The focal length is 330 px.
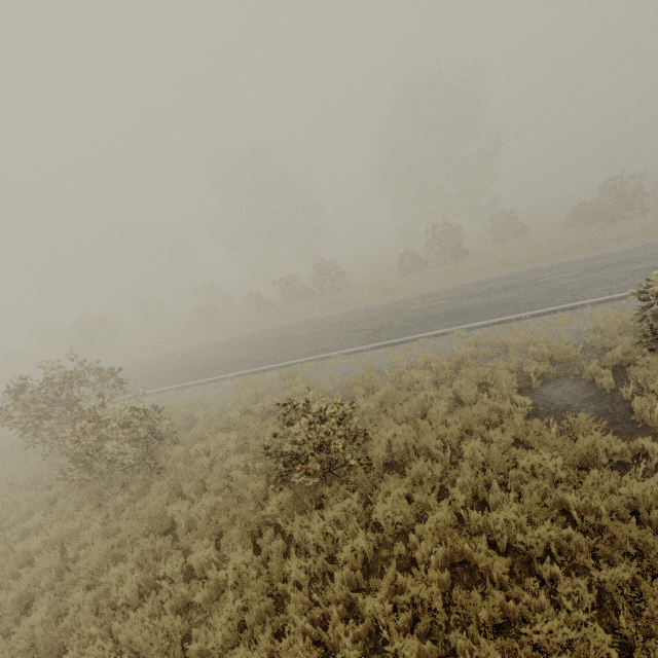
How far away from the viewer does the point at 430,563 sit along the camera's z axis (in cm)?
467

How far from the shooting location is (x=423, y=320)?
14023mm

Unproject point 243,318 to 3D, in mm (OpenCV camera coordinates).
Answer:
(-6589, -829, 25250)

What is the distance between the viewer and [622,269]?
13461mm

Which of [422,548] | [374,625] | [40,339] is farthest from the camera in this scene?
[40,339]

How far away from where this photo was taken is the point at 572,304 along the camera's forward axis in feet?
38.2

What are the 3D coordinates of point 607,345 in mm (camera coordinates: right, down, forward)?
(7086, 432, 8383)

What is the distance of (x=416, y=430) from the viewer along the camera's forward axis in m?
7.09

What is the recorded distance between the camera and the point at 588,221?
27.3 meters

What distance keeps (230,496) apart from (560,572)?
572cm

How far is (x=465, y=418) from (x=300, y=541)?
13.7 ft

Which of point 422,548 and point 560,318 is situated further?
point 560,318

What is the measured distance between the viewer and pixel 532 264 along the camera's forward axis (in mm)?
19156

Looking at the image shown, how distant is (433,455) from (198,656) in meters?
4.88

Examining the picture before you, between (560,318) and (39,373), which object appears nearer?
(560,318)

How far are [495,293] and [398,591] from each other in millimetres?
13386

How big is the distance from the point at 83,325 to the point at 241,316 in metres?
12.5

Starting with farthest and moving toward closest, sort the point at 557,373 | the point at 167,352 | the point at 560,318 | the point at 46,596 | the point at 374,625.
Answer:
the point at 167,352 > the point at 560,318 > the point at 557,373 > the point at 46,596 > the point at 374,625

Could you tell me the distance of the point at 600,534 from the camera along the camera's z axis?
15.0 ft

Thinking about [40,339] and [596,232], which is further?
[40,339]

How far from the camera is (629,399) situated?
22.7 feet

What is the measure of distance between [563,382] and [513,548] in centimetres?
501
